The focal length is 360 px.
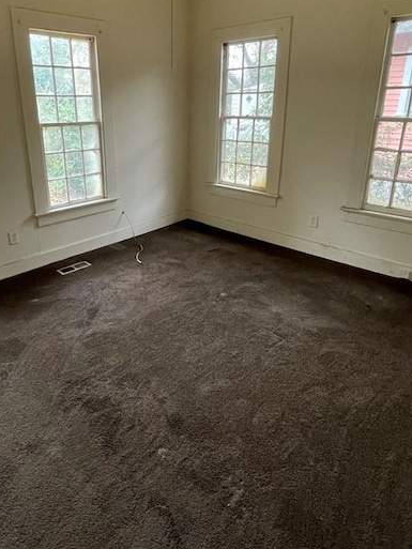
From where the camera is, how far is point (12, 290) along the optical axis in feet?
9.60

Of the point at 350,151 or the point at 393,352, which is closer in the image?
the point at 393,352

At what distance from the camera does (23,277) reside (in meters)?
3.15

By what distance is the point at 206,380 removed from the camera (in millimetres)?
2167

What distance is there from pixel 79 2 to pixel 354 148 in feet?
9.04

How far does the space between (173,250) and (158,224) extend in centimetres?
72

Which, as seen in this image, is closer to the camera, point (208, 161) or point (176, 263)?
point (176, 263)

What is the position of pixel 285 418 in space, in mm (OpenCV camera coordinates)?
(373, 693, 1971)

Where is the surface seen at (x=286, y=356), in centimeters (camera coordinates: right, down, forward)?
(47, 48, 240)

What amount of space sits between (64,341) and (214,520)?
4.55ft

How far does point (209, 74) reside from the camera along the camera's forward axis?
3861mm

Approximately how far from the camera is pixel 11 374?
82.1 inches

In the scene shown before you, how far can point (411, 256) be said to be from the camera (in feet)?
10.8

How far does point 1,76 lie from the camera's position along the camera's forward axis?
251cm

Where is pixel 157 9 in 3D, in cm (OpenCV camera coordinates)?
(-50, -279, 340)

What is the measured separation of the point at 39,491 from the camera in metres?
1.52

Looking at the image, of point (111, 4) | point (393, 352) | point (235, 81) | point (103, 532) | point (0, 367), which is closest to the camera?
point (103, 532)

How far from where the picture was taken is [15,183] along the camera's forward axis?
2880 millimetres

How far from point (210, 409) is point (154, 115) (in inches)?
123

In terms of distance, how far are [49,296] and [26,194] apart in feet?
3.16

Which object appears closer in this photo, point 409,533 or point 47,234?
point 409,533

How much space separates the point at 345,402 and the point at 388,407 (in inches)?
8.3

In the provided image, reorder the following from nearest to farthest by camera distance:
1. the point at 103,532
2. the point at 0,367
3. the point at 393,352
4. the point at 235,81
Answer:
the point at 103,532, the point at 0,367, the point at 393,352, the point at 235,81
